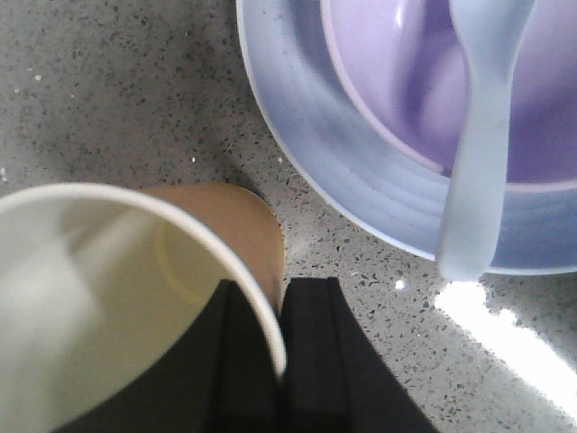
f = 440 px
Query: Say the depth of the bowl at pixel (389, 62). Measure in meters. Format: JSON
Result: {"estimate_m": 0.197}
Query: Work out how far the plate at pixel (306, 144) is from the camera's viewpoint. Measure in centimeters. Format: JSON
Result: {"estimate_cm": 19.6}
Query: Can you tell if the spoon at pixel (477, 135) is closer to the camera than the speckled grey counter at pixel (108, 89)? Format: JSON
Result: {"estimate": true}
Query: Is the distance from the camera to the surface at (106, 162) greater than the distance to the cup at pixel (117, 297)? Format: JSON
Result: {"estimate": true}
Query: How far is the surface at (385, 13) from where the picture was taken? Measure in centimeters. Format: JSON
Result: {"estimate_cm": 19.2}
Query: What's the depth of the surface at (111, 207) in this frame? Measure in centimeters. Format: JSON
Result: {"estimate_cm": 13.4}
